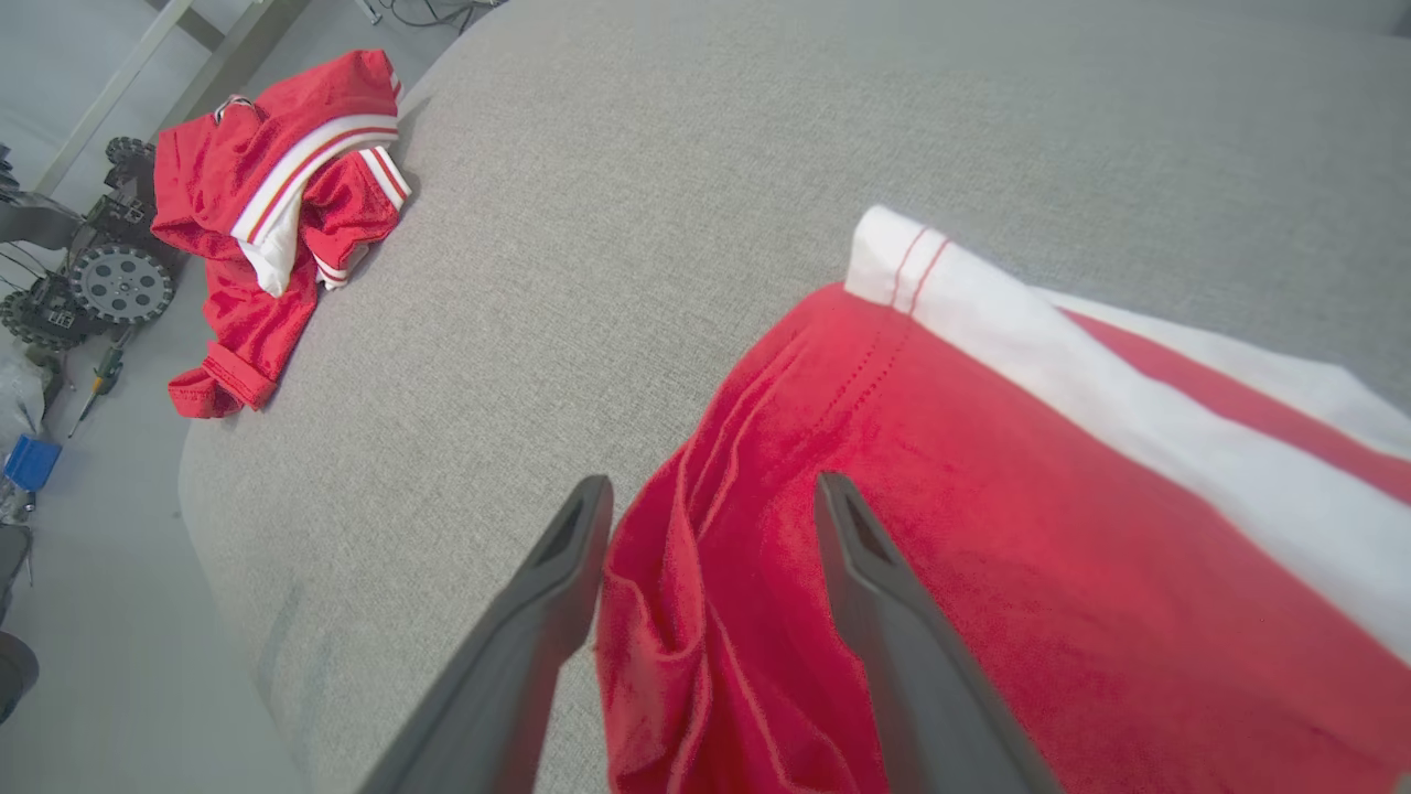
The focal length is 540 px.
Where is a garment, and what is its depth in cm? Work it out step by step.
Position in the image: (281, 185)
Endpoints: (173, 245), (395, 222)
Size in the image = √((395 - 173)² + (245 - 222)²) = 223 px
Actual size ≈ 13.7 cm
Depth = focal length × actual size / size in the image = 540 × 13.7 / 223 = 33.2 cm
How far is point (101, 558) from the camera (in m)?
1.149
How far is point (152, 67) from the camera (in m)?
1.647
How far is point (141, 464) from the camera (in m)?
1.196
